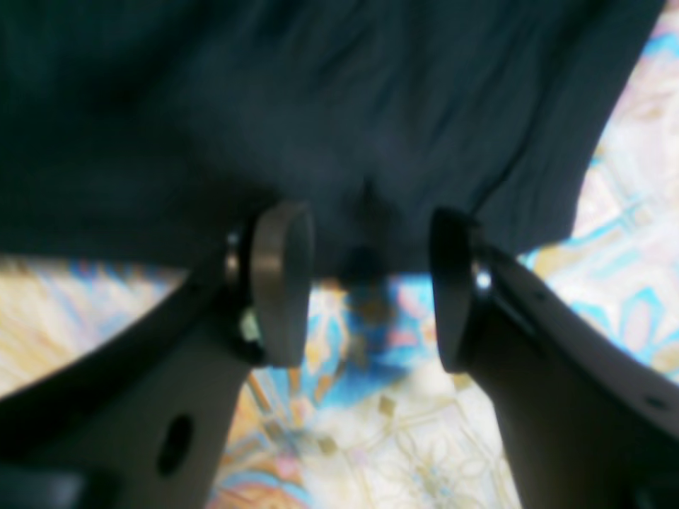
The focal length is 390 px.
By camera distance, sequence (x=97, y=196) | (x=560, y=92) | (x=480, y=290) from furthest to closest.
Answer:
(x=97, y=196)
(x=560, y=92)
(x=480, y=290)

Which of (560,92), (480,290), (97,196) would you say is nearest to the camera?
(480,290)

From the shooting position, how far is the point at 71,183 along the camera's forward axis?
0.191 metres

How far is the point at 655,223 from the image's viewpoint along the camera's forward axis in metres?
0.141

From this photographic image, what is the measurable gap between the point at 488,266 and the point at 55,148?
0.680ft

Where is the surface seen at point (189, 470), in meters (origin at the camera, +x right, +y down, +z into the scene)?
(-0.028, 0.041, 0.074)

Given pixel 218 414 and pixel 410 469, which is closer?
pixel 218 414

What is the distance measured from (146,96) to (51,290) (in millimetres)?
107

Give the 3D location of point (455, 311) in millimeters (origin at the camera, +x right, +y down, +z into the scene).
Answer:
(28, 14, 90)

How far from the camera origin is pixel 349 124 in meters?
0.163

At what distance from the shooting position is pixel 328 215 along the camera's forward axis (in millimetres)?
166

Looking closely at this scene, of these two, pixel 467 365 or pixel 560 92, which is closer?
pixel 467 365

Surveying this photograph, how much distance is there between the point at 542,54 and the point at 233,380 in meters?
0.161

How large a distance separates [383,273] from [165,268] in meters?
0.103

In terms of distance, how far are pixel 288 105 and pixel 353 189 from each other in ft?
0.153

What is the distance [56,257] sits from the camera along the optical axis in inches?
7.73

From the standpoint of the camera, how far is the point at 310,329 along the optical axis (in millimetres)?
173

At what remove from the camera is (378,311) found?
0.165 m

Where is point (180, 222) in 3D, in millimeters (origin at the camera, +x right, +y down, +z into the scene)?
(-73, -15, 183)

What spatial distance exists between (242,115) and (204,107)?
1.8cm

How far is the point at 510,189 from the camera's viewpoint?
15.2 centimetres

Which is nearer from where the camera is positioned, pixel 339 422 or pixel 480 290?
pixel 480 290

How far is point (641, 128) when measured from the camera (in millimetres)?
143
